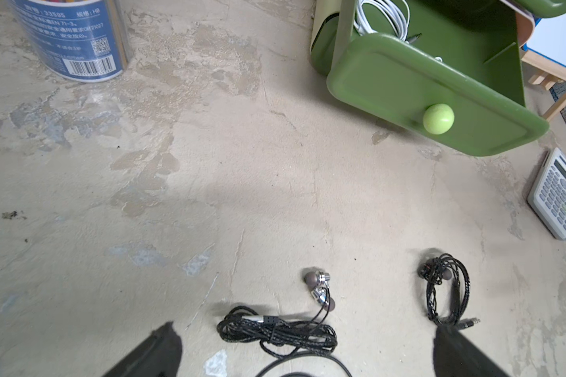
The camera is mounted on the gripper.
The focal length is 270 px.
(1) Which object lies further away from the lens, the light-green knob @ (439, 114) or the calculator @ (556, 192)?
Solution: calculator
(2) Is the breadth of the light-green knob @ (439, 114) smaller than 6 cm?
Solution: Yep.
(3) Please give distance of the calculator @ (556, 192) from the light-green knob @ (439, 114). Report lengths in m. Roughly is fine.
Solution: 0.37
